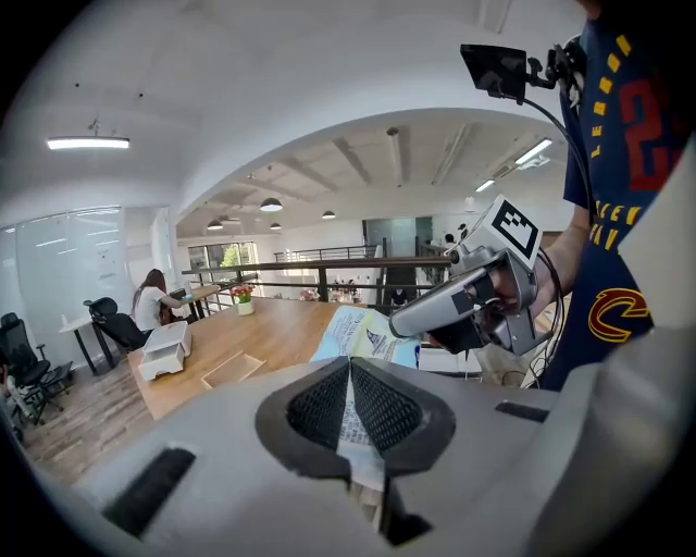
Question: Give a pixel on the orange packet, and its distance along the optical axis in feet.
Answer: I'd need a view that shows the orange packet, and this one doesn't.

